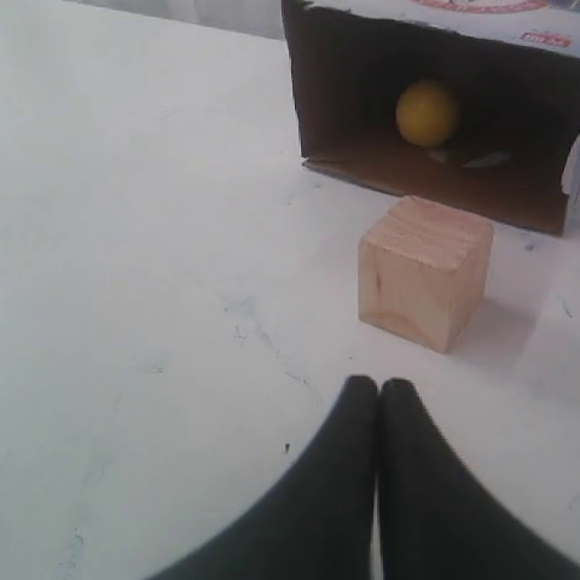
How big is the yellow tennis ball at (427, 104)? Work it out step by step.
Actual size ~ 5.7 cm
Edges: (427, 80), (427, 146)
Size in the image = 146 - 80 = 66 px
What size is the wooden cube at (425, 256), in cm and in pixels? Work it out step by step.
Actual size ~ 8.2 cm
Edges: (401, 335), (441, 204)
Size in the image = sqrt((441 - 401)**2 + (335 - 204)**2) = 137 px
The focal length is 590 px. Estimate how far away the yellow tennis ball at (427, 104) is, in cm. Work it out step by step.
Depth = focal length * actual size / size in the image = 590 * 5.7 / 66 = 51.0 cm
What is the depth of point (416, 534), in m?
0.067
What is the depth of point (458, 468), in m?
0.083
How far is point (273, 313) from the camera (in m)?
0.372
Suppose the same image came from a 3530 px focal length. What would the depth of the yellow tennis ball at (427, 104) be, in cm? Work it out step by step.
Depth = focal length * actual size / size in the image = 3530 * 5.7 / 66 = 304.9 cm
